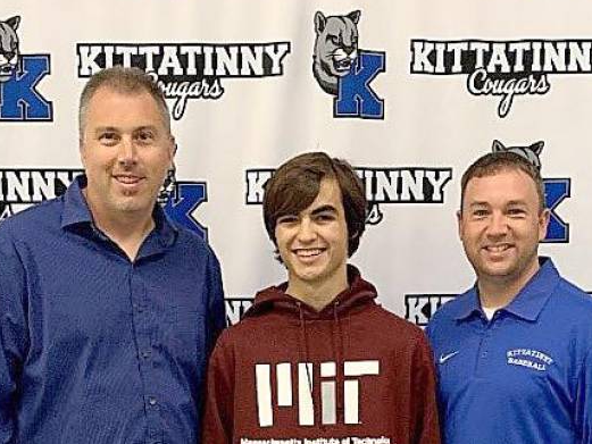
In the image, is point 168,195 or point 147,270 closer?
point 147,270

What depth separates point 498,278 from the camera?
5.08 feet

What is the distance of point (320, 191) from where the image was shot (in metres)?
1.52

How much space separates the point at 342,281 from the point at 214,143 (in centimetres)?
53

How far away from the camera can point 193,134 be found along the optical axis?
6.37 feet

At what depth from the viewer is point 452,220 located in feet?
6.49

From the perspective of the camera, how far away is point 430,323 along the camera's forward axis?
1700mm

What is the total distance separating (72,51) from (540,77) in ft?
3.16

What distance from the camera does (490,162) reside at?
1.57 metres

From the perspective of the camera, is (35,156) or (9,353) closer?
(9,353)

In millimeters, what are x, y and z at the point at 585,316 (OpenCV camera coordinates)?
(453, 148, 1479)

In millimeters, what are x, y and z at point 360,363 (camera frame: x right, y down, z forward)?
(102, 225, 1494)

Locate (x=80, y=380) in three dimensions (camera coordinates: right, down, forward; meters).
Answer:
(-0.33, 0.24, 1.44)

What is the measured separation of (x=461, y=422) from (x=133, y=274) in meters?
0.57

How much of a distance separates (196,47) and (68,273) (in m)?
0.66

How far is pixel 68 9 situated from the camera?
6.27ft

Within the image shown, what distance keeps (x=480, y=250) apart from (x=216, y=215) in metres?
0.63

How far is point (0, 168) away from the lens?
1931mm

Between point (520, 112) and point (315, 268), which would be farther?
point (520, 112)

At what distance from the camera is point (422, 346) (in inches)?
59.9

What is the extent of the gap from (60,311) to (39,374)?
0.10 metres
